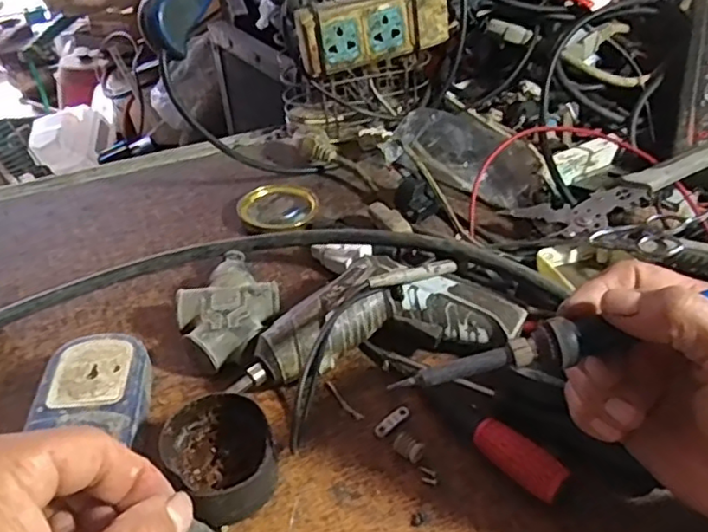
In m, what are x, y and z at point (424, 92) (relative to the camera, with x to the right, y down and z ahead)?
(0.073, -0.180, 0.643)

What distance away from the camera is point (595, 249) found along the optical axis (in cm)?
46.3

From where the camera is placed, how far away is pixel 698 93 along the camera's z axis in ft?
1.73

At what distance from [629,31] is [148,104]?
1.55 metres

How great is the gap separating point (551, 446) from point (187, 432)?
21.0 centimetres

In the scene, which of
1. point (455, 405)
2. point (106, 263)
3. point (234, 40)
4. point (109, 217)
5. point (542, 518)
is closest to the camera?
point (542, 518)

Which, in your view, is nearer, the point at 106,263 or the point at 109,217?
the point at 106,263

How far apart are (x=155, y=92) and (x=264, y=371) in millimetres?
1615

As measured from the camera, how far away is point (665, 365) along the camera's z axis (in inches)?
11.19

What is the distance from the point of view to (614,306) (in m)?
0.27

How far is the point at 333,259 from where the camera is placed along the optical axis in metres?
0.47

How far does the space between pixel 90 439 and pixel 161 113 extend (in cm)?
173.5

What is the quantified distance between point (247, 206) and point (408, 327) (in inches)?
7.84

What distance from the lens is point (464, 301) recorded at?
404 millimetres

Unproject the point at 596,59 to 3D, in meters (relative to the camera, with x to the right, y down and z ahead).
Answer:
(0.238, -0.202, 0.608)

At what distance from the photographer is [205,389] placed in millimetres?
399

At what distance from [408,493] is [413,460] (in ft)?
0.06

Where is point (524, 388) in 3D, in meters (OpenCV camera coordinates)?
(0.102, 0.073, 0.371)

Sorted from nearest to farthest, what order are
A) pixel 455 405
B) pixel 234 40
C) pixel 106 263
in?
pixel 455 405
pixel 106 263
pixel 234 40

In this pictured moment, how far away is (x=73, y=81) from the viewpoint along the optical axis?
2.14 meters

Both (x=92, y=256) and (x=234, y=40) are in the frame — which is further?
(x=234, y=40)

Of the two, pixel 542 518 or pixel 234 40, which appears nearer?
pixel 542 518

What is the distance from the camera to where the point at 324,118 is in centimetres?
62.6
